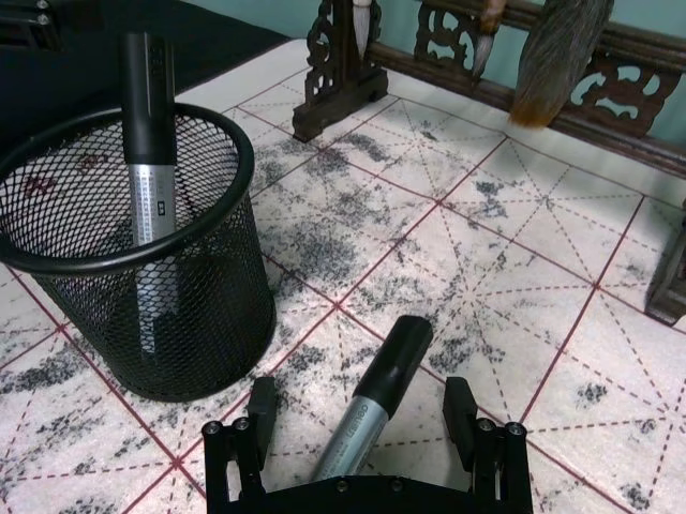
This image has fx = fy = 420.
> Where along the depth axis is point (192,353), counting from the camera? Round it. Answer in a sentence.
From the lens, point (192,353) is about 0.17 m away.
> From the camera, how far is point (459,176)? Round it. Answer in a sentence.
The depth at point (459,176) is 0.29 m.
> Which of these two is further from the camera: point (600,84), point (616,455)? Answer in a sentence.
Between point (616,455) and point (600,84), the one that lies farther from the camera is point (600,84).
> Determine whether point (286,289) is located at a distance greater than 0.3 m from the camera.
No
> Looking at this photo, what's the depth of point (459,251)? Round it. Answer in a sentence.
The estimated depth of point (459,251) from the camera is 0.25 m.
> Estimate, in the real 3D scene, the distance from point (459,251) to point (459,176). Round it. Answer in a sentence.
In the real scene, point (459,251) and point (459,176) are separated by 0.07 m, point to point.
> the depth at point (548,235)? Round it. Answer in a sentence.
Relative to the camera, point (548,235) sits at a depth of 0.25 m.
